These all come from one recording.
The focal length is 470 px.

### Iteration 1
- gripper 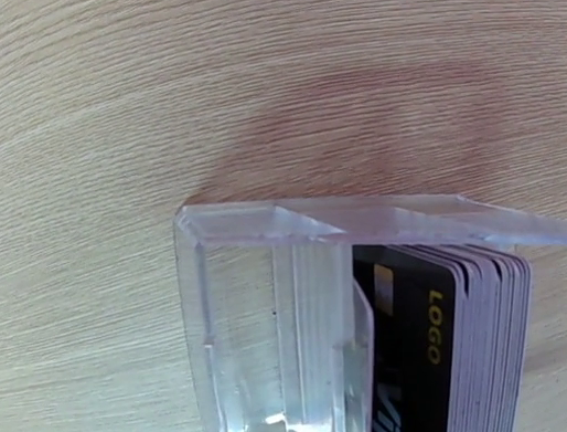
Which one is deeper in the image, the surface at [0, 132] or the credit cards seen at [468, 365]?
the surface at [0, 132]

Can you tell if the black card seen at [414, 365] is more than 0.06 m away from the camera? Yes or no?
yes

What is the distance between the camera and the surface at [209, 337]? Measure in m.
0.153 m


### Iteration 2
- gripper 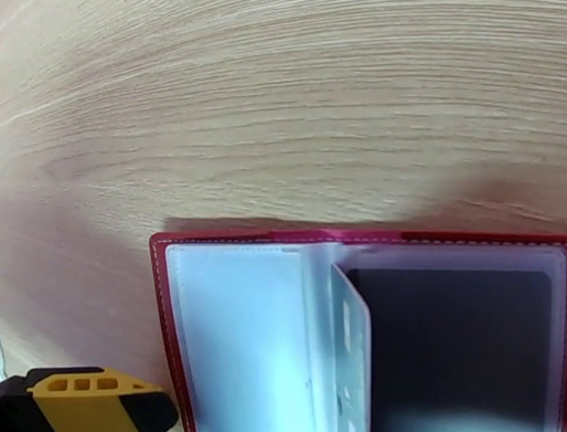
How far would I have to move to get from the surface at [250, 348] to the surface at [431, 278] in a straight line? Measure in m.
0.069 m

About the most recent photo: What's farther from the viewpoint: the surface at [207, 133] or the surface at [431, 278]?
the surface at [207, 133]


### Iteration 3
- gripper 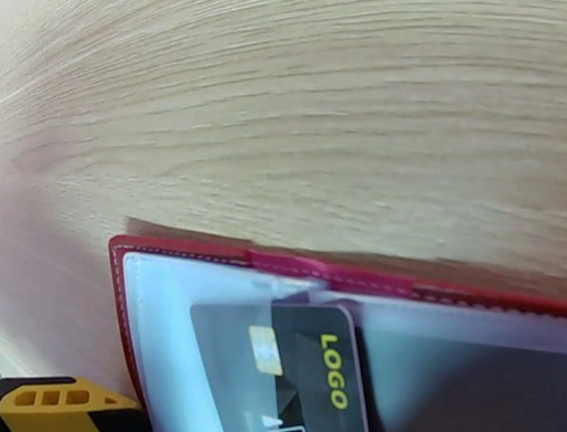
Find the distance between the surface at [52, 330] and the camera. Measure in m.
0.213 m

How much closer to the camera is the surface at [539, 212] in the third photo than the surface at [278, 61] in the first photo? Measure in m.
0.073 m

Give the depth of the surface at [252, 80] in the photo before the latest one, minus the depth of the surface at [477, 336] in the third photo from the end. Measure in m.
0.071 m


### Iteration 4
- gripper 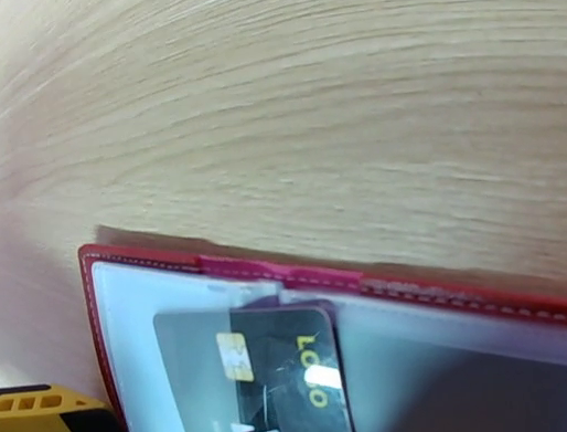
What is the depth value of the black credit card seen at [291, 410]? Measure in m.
0.093 m

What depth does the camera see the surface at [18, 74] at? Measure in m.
0.190 m

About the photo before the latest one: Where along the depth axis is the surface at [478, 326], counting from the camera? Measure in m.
0.070 m


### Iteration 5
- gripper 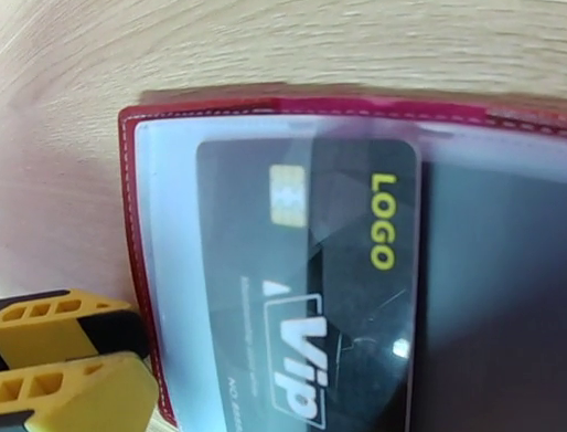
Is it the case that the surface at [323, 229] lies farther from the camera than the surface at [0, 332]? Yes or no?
no

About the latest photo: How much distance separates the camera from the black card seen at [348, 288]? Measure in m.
0.084 m


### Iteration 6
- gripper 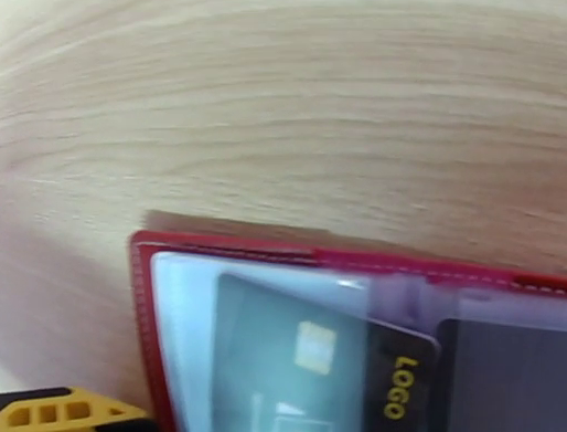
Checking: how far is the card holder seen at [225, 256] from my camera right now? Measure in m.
0.115 m

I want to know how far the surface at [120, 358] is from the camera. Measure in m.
0.150 m

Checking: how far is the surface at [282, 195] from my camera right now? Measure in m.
0.109 m

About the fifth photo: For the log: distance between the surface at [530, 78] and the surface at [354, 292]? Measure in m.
0.049 m

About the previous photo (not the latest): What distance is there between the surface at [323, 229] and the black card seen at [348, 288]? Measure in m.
0.012 m

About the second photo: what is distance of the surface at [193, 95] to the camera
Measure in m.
0.165 m

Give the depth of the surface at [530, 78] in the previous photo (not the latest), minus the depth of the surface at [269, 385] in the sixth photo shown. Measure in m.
-0.046 m

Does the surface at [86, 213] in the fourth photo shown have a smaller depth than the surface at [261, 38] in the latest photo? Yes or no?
no

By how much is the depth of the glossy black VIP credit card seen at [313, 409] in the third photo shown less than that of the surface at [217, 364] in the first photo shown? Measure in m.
0.062 m

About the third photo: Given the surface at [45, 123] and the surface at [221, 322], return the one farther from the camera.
the surface at [45, 123]

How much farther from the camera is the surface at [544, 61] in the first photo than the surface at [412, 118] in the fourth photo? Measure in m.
0.060 m

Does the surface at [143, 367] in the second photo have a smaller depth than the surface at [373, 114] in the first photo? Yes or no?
no

